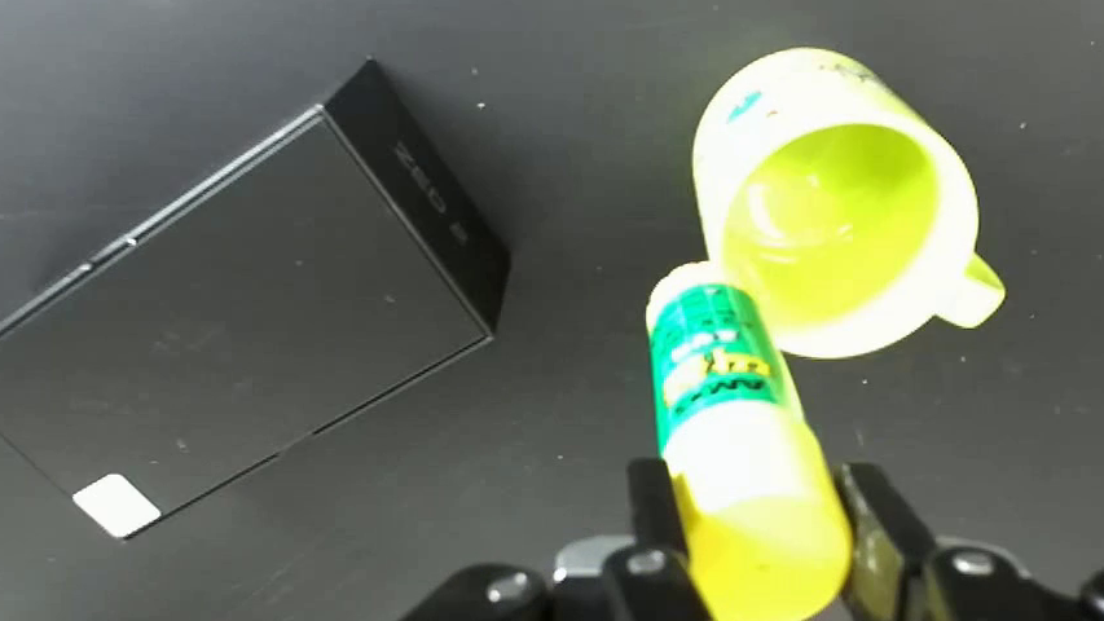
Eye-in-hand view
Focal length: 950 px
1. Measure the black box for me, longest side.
Looks like 20.9 cm.
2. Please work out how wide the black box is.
Best guess: 10.1 cm.
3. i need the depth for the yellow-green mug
Around 39.1 cm.
